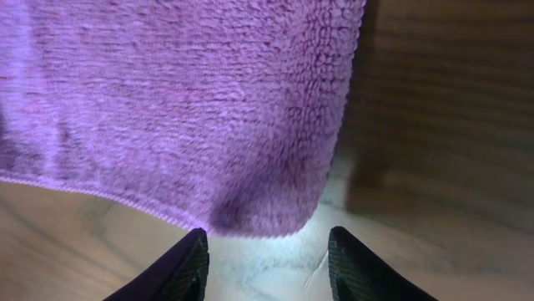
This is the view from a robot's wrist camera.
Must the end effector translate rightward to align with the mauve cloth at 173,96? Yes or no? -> no
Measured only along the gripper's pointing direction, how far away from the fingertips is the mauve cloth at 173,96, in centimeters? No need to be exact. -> 4 cm
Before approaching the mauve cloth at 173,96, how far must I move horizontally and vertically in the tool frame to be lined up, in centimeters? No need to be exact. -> left: 4 cm and up: 4 cm
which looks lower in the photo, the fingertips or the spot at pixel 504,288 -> the spot at pixel 504,288
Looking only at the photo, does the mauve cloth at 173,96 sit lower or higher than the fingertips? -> higher
